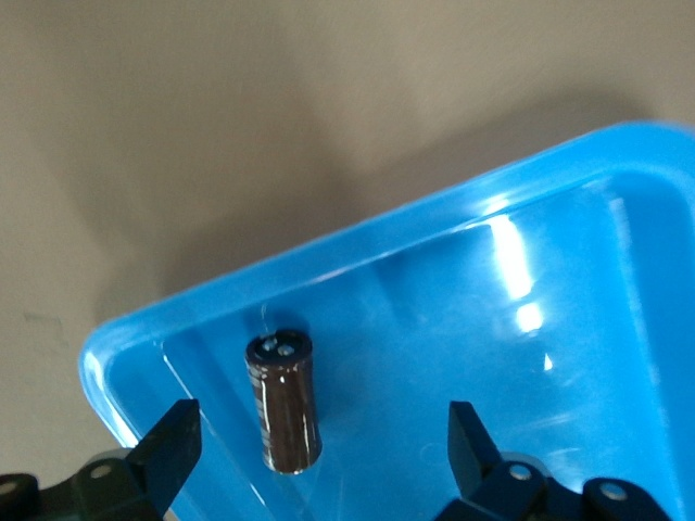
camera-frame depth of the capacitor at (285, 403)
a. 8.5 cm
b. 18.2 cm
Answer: b
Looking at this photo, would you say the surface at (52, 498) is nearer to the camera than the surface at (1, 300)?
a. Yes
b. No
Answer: a
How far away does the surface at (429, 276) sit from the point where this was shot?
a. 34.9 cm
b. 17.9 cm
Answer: b
